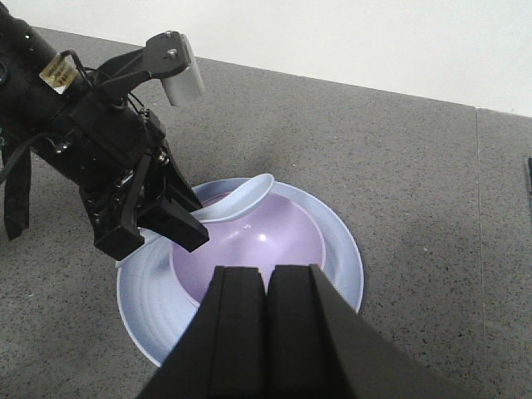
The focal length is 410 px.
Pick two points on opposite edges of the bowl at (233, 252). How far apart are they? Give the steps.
Physical size ≈ 13.0 cm
Edge pixels: (174, 274), (316, 223)
Size in the image = sqrt((316 - 174)^2 + (274 - 223)^2) = 151 px
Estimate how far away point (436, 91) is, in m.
0.615
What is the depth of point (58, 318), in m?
0.370
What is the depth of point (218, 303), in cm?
9.3
